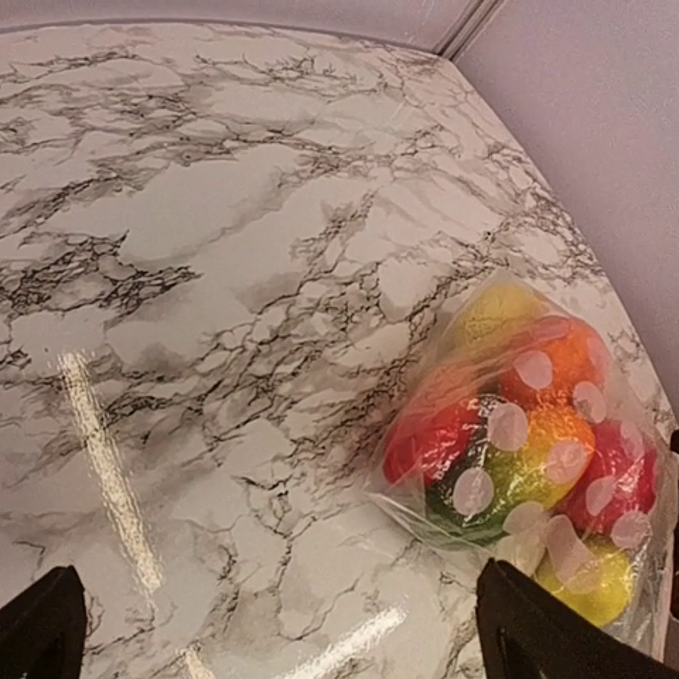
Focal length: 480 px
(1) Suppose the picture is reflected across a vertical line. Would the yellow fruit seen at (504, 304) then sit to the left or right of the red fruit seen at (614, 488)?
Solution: right
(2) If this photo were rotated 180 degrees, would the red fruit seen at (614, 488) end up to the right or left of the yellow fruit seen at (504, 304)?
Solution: left
